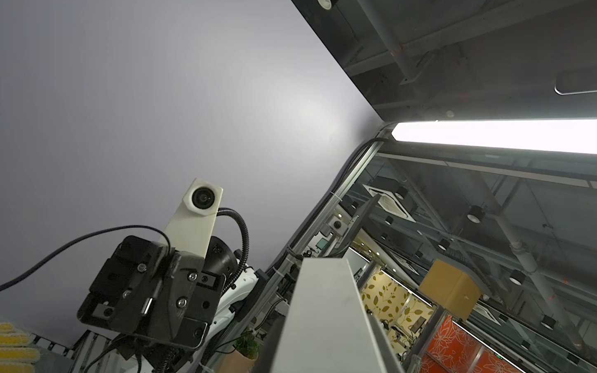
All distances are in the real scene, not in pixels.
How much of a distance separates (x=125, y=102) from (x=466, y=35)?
2.377 m

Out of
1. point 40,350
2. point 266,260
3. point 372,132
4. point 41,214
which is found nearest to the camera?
point 40,350

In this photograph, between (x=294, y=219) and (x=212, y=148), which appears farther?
(x=294, y=219)

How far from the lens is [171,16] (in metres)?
0.660

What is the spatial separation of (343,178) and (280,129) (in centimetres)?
24.3

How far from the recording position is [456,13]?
2.125m

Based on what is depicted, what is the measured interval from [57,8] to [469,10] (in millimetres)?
2463

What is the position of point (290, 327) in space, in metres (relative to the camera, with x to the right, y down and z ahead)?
(-0.002, 0.033, 0.072)

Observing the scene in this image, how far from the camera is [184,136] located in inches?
28.31

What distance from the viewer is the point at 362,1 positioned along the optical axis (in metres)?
2.117

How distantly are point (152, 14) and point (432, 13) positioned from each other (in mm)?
2625

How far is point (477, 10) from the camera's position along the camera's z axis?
1904mm

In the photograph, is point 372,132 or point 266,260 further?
point 372,132

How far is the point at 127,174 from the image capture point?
0.687 meters

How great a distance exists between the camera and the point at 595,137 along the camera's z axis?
397 mm

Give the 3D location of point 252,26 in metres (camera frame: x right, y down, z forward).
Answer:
(-0.119, -0.395, 0.729)

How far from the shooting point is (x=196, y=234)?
290mm
